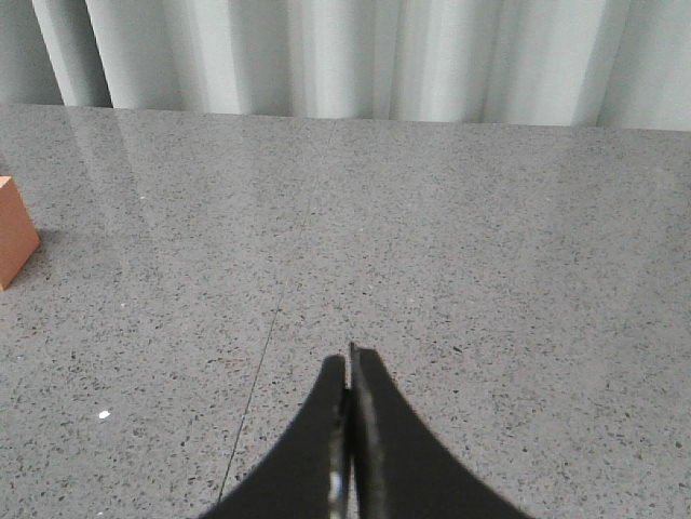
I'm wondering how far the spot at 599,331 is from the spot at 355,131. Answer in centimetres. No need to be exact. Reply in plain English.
Estimated: 35 cm.
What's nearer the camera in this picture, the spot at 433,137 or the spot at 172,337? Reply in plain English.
The spot at 172,337 is nearer the lens.
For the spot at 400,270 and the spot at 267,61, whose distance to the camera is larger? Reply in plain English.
The spot at 267,61, I'd say.
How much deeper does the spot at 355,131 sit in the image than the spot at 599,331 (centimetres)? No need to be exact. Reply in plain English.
25 cm.
